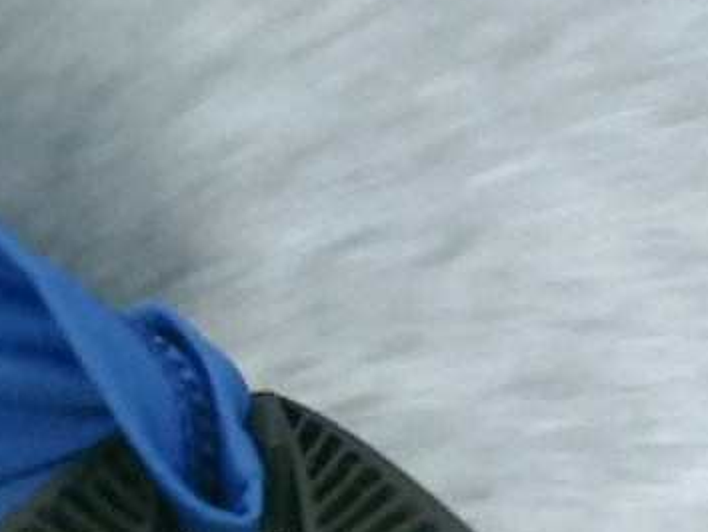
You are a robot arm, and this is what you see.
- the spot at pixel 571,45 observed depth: 5.7 inches
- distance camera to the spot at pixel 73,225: 6.2 inches
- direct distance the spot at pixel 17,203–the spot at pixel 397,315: 2.7 inches
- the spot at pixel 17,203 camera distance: 6.2 inches
